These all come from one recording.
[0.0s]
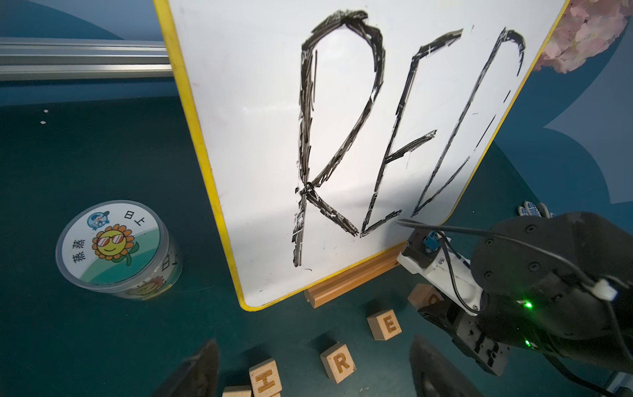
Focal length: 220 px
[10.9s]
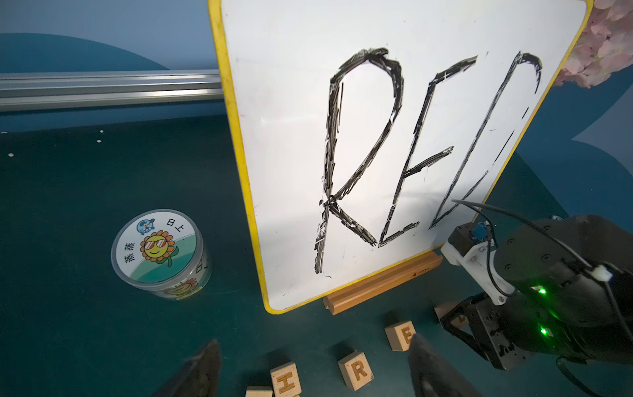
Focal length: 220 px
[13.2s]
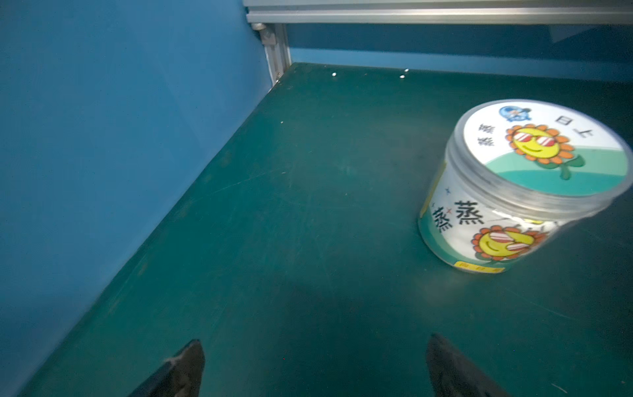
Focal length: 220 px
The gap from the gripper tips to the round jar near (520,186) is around 4.8 inches.
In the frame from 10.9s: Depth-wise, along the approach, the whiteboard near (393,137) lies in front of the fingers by 5.4 inches.
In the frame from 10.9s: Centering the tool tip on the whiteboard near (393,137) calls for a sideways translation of 2.8 inches to the right.
